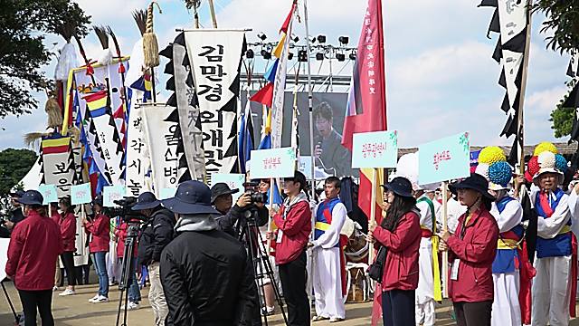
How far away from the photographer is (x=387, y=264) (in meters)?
5.90

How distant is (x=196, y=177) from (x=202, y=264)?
5292 millimetres

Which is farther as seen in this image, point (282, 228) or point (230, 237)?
point (282, 228)

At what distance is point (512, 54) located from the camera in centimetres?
712

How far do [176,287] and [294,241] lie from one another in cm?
376

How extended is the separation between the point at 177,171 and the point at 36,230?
7.69ft

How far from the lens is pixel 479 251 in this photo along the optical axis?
510cm

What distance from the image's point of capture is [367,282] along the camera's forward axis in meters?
10.9

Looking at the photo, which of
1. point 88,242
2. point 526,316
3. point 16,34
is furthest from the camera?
point 16,34

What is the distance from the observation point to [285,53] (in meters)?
9.46

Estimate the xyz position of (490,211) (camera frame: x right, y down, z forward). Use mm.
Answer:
(2067, 497, 6410)

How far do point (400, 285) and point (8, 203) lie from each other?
15956mm

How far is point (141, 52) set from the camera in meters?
11.3

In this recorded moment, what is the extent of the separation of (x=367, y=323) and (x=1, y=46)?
1278cm

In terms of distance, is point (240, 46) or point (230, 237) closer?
point (230, 237)

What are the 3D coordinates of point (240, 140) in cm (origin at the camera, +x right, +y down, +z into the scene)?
(-100, -45, 1263)

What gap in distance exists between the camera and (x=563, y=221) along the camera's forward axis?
7.04 meters

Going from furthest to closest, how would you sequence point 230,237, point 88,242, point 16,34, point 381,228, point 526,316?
point 16,34, point 88,242, point 526,316, point 381,228, point 230,237

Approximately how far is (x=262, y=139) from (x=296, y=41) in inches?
462

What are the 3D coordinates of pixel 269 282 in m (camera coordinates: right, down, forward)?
(-0.31, 1.82, 9.46)

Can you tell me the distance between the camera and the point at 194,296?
143 inches

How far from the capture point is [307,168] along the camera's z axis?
19.5 metres

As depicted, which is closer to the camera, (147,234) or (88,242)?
(147,234)
